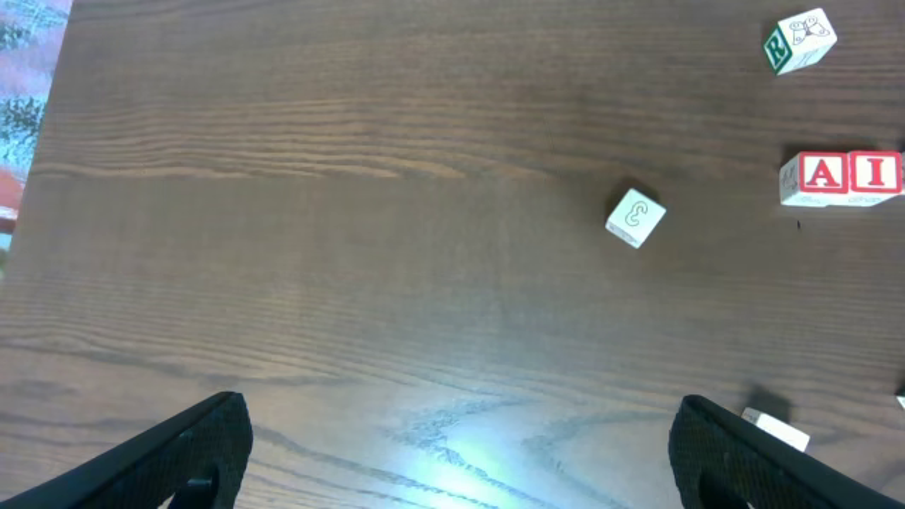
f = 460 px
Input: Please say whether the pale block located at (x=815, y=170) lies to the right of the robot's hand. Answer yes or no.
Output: Yes
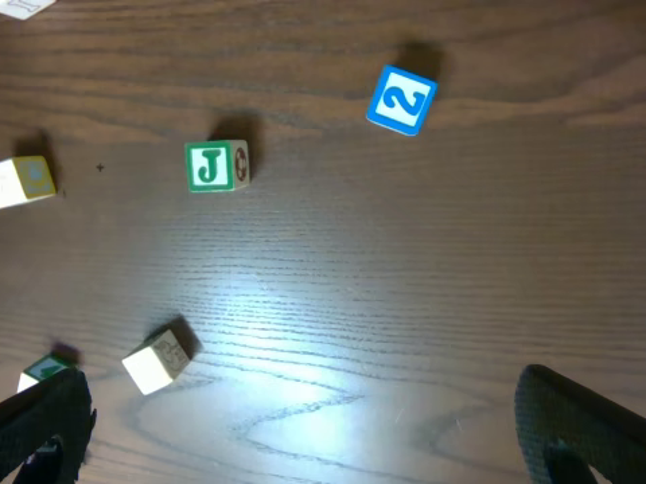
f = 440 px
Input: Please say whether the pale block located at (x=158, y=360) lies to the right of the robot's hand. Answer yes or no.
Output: No
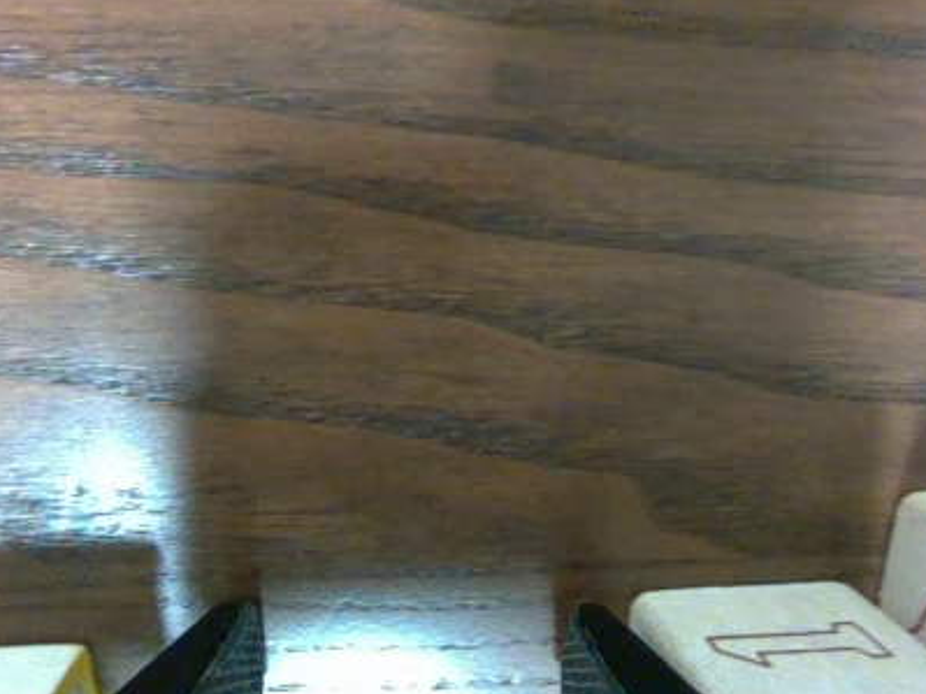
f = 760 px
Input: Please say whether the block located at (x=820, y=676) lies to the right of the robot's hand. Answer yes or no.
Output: Yes
